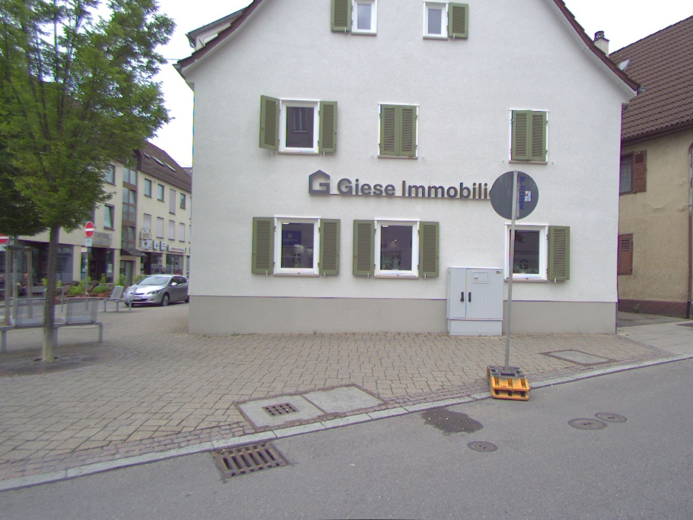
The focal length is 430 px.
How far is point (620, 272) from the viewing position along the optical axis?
47.3ft

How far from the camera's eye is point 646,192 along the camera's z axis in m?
13.7

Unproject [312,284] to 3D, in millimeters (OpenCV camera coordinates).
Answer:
(-731, 504, 9391)

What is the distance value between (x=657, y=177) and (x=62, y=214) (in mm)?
16107

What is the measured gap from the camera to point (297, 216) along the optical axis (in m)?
9.43

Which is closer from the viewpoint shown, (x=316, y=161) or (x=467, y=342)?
(x=467, y=342)

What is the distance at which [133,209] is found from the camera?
118 ft

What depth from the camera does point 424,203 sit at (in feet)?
30.8

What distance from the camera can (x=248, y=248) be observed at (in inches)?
370

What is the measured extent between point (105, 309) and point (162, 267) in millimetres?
21579

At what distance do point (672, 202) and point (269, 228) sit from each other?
12.7 metres

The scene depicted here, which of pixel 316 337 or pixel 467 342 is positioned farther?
pixel 316 337

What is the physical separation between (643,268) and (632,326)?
486cm

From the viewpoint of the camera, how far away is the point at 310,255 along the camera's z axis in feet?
31.0

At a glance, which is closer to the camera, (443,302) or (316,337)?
(316,337)

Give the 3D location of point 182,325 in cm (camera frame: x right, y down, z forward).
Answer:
(-389, 149, 1042)

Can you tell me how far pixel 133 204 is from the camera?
35.6 m

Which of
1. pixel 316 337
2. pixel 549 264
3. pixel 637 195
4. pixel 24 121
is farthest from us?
pixel 637 195

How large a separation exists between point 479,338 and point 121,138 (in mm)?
7220

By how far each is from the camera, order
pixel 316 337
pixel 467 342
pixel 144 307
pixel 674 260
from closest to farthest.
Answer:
1. pixel 467 342
2. pixel 316 337
3. pixel 674 260
4. pixel 144 307

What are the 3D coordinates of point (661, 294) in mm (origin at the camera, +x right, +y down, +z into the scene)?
(10252, 1089, 13231)

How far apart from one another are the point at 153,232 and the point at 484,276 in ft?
117

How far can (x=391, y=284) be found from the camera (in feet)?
30.7
